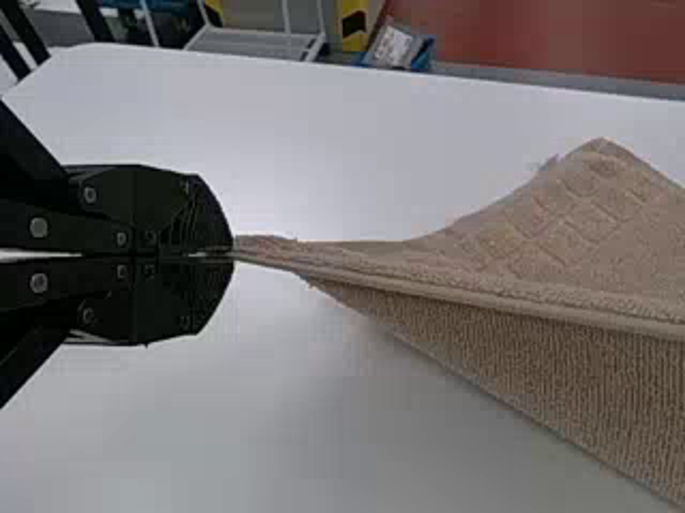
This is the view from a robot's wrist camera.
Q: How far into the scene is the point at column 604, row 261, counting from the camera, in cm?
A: 26.6 centimeters
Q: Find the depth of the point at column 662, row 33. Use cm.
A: 199.3 centimeters
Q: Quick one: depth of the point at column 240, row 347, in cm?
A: 27.3 centimeters
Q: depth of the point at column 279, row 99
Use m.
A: 0.418 meters
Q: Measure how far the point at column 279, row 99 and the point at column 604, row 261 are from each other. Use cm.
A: 29.9 centimeters
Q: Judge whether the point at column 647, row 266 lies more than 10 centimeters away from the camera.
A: Yes
